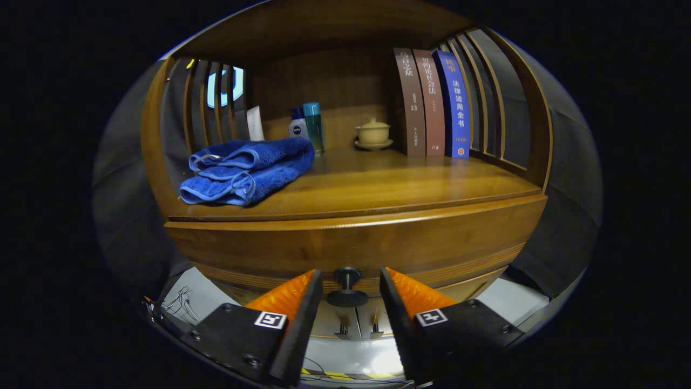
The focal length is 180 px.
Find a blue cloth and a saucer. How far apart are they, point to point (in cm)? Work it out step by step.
Blue cloth: at (245, 169), depth: about 18.8 cm
Saucer: at (373, 146), depth: about 35.8 cm
Offset across the image: about 19.9 cm
Depth offset = 35.8 - 18.8 = 17.0 cm
Total distance = sqrt(offset across the image^2 + depth offset^2) = sqrt(19.9^2 + 17.0^2) = 26.2 cm
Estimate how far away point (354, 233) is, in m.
0.132
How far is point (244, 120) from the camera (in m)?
0.354
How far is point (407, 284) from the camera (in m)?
0.108
